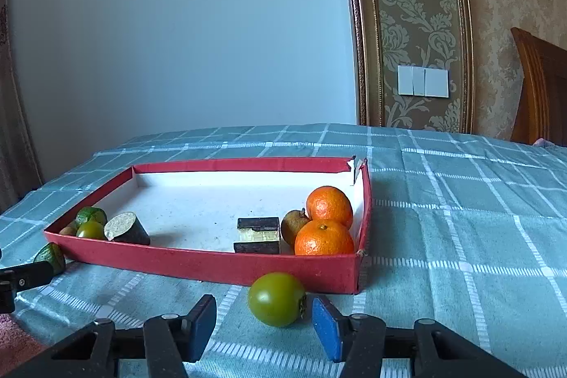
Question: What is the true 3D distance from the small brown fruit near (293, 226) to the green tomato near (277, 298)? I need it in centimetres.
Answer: about 8.5cm

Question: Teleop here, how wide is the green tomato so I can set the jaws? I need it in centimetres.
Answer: about 3.4cm

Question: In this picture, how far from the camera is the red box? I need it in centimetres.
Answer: about 21.8cm

